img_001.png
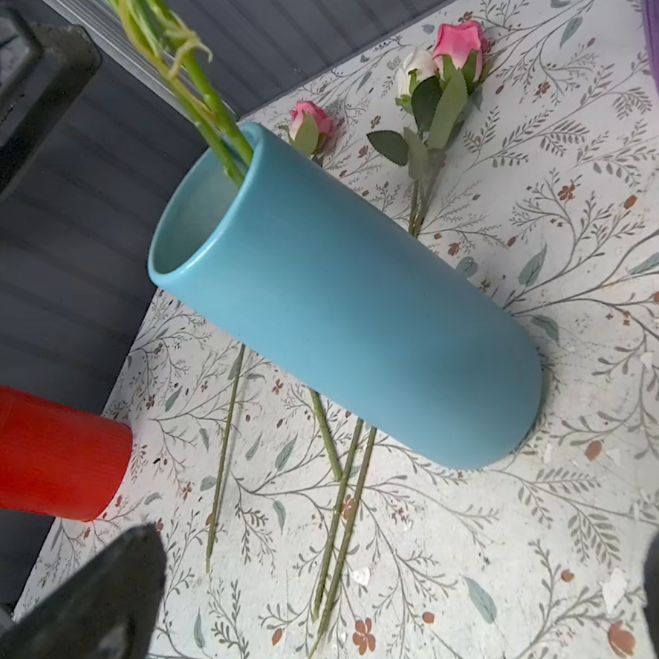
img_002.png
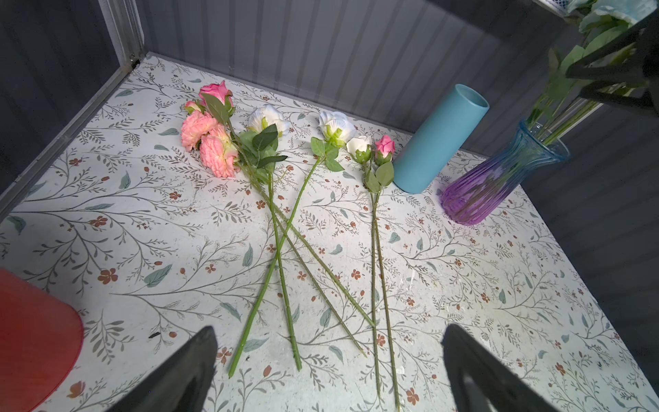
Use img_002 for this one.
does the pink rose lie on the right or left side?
Left.

